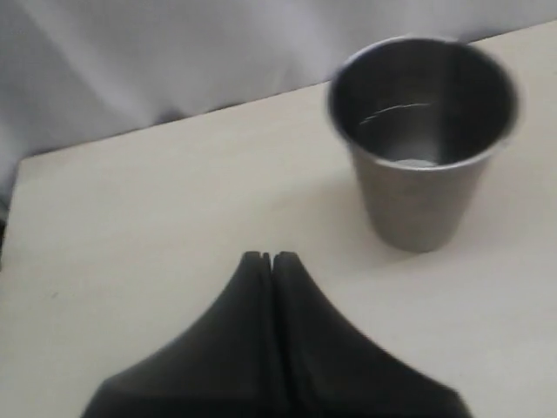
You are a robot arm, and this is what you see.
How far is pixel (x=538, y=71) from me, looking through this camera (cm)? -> 36.0 centimeters.
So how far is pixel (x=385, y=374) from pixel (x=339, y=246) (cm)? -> 25.2 centimeters.
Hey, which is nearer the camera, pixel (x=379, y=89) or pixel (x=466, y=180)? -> Pixel (x=466, y=180).
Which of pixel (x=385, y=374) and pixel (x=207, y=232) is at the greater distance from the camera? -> Pixel (x=207, y=232).
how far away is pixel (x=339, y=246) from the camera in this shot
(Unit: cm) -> 31.2 centimeters.
